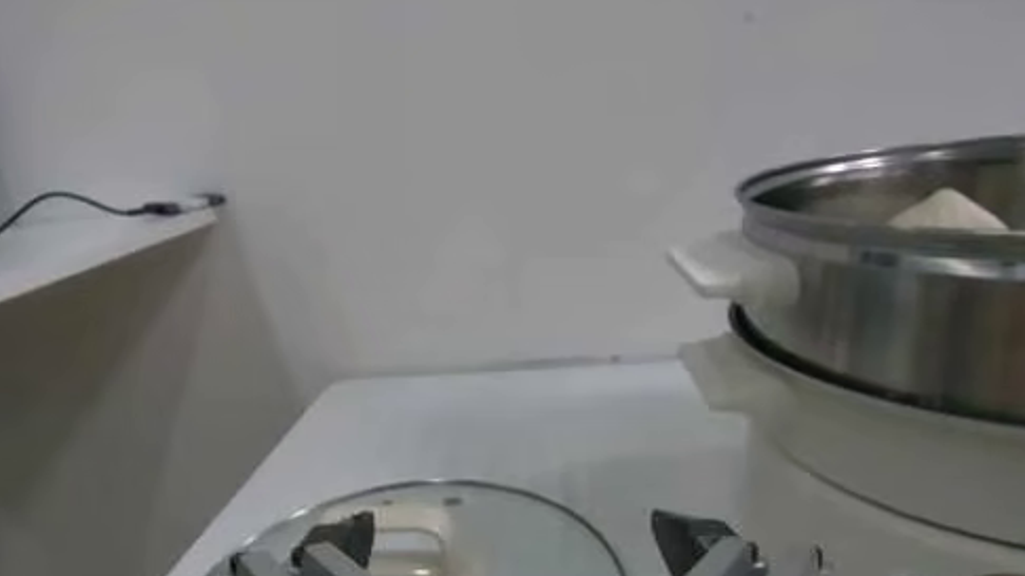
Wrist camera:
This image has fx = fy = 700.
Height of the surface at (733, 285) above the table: 19.0 cm
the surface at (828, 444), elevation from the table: 11.5 cm
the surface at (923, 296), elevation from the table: 19.5 cm
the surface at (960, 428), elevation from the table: 14.6 cm
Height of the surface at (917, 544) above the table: 8.3 cm
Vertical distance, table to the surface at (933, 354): 17.3 cm
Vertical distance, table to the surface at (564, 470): 0.0 cm
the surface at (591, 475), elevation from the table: 0.0 cm
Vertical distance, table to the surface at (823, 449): 10.9 cm
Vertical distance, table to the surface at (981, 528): 9.9 cm
